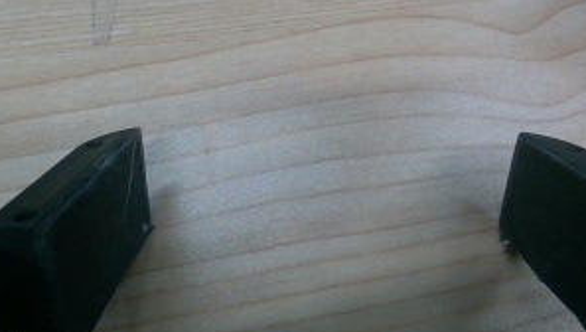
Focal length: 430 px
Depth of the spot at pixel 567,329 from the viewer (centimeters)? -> 12
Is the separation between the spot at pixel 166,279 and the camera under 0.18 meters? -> yes
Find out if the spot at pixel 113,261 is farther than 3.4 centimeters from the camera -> yes
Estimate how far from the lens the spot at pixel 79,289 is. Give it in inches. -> 3
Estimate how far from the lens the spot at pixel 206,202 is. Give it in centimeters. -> 12
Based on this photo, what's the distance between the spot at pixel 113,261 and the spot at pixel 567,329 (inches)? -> 5
